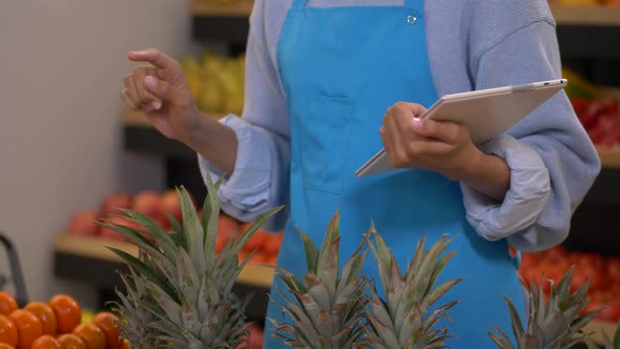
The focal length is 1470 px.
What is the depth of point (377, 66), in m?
1.98
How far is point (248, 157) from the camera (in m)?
2.15
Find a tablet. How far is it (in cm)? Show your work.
Position in the image: (479, 113)
Edges: (355, 173), (565, 79)
Size in the image = √((565 − 355)² + (173 − 79)²) = 230 px
Actual size ≈ 27.1 cm
Depth = focal length × actual size ÷ size in the image = 1470 × 27.1 ÷ 230 = 173.2 cm
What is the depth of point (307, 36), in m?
2.04
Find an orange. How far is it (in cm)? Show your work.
Position in the image: (65, 312)
Edges: (59, 294), (71, 330)
Size in the image = √((71 − 59)² + (330 − 294)²) = 38 px
Actual size ≈ 5.3 cm
Depth = focal length × actual size ÷ size in the image = 1470 × 5.3 ÷ 38 = 205.0 cm
